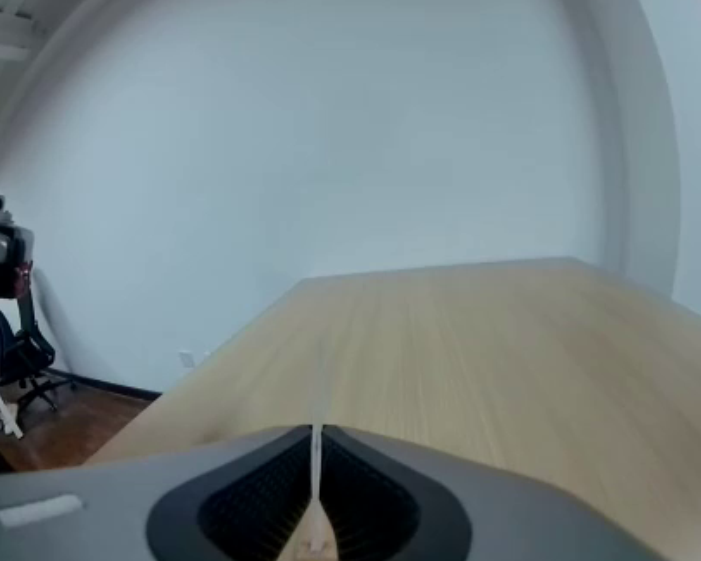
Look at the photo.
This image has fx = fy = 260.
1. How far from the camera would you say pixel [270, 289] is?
41.7 inches
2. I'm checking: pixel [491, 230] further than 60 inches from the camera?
no
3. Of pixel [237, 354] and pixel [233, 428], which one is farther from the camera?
pixel [237, 354]
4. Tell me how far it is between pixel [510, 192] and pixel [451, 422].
34.4 inches
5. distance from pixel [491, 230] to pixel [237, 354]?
35.2 inches
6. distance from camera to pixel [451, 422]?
9.6 inches
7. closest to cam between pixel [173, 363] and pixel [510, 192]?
pixel [510, 192]
